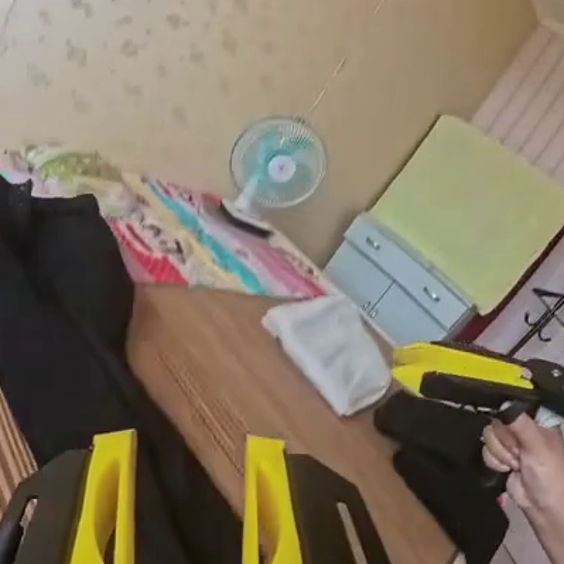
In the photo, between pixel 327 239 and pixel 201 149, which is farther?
pixel 327 239

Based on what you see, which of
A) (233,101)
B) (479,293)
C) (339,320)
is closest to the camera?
(339,320)

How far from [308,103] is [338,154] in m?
0.444

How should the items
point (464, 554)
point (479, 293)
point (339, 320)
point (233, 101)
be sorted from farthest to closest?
point (479, 293) → point (233, 101) → point (339, 320) → point (464, 554)

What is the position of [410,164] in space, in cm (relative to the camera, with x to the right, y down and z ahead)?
(91.5, -87.5, 289.8)

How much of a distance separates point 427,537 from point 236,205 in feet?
5.343

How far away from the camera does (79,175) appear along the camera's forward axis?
1.243 meters

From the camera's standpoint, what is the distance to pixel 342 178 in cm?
266.7

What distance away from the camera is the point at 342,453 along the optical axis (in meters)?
0.791

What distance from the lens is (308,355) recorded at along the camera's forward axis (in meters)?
0.995

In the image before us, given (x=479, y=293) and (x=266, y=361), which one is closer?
(x=266, y=361)

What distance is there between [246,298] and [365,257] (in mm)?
1802

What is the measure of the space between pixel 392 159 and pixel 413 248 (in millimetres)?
635

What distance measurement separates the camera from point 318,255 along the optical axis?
2.956 m

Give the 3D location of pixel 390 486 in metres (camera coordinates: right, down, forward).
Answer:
(0.259, 0.426, 0.795)

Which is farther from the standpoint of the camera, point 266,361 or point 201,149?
point 201,149

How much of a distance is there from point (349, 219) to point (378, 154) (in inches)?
19.66

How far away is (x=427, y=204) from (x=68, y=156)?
2252 millimetres

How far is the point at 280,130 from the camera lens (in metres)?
1.724

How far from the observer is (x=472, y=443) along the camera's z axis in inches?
37.62

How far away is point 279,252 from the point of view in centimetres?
181.0

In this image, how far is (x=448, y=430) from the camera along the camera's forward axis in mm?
980

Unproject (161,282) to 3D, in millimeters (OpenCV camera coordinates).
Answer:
(-296, -9, 993)
